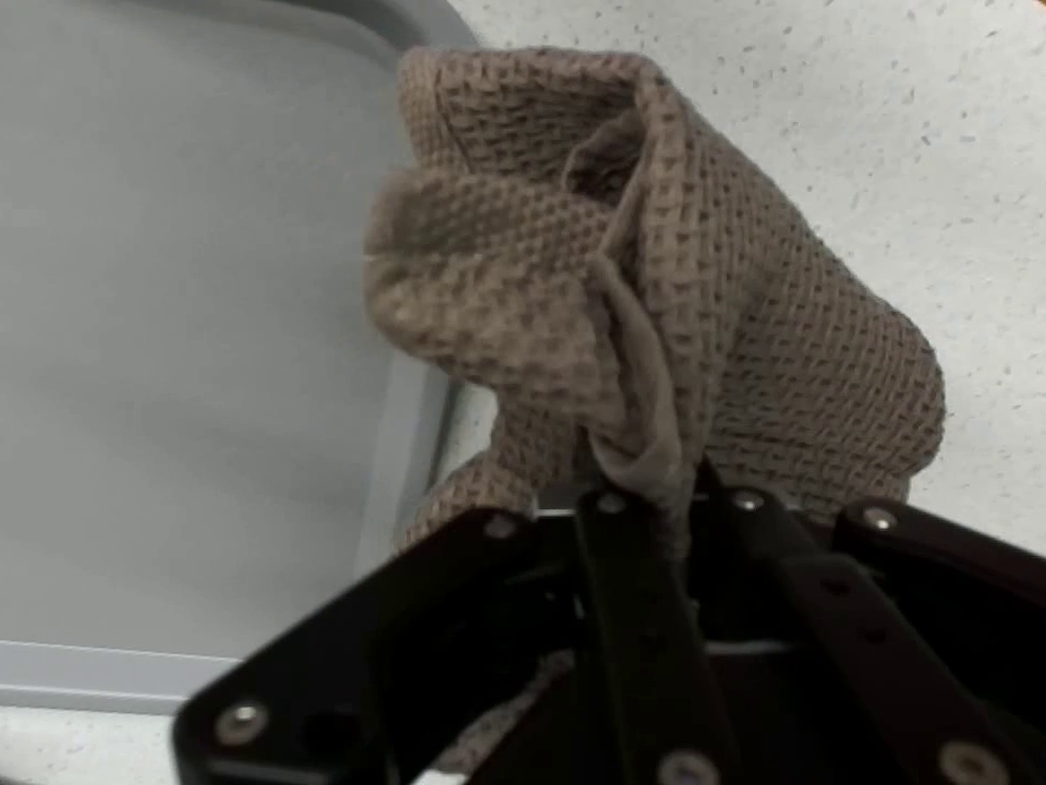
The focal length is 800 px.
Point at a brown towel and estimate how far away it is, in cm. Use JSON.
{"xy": [600, 268], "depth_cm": 13.4}
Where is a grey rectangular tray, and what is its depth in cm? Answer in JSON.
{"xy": [112, 418], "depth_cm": 28.9}
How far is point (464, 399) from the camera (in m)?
0.302
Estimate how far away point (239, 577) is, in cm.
32.8
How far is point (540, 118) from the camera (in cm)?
14.9
